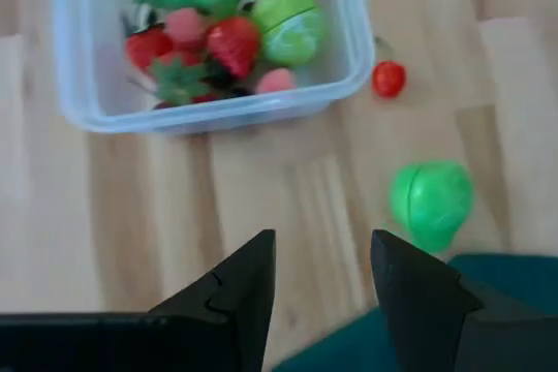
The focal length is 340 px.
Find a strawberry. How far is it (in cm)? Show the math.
Position in the image: (150, 42)
Edge pixels: (130, 60), (163, 32)
Size in pixels = √((163 - 130)² + (60 - 32)²) = 43 px
True size ≈ 3.2 cm
Distance = focal length × true size / size in pixels = 340 × 3.2 / 43 = 25.3 cm
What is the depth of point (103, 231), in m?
0.23
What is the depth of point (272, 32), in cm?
22.2
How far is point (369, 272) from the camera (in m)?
0.23
